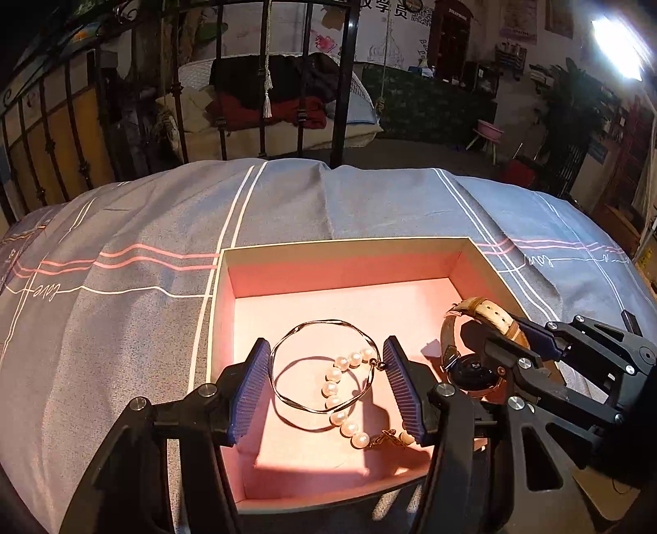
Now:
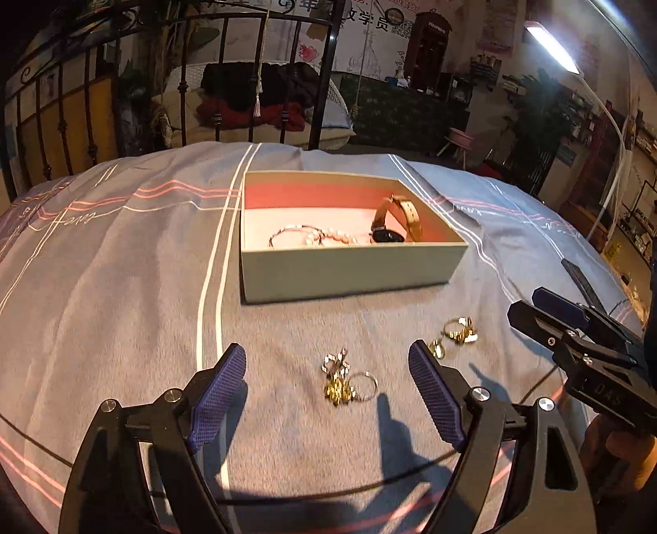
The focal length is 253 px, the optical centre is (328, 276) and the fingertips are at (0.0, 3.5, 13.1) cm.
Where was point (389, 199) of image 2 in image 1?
[467, 310]
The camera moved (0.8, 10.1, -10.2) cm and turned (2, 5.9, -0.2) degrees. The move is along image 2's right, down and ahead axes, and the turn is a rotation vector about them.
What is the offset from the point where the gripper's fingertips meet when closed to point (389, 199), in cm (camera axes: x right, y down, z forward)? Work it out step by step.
In image 1: (467, 310)
Lens distortion: large, but it mostly cancels out here
Without the rotation = (467, 310) rotated by (-2, -5.9, 0.2) degrees = (435, 318)
Shift in y = 318 - 199 = 119 px
Pixels from centre = 318 - 276 = 42 px
Depth = (focal length * move down - pixels from centre * move ahead) / shift = (253 * 10.1 - 42 * (-10.2)) / 119 = (2555.3 - (-428.4)) / 119 = 2983.7 / 119 = 25.1 cm
Right of the camera: about 6.4 cm
Down from the camera: about -8.1 cm
Offset = (right, down, depth) - fingertips = (6.4, -8.1, 25.1) - (0.0, 3.5, 13.1) = (6.4, -11.6, 12.0) cm
Between the fingers? no
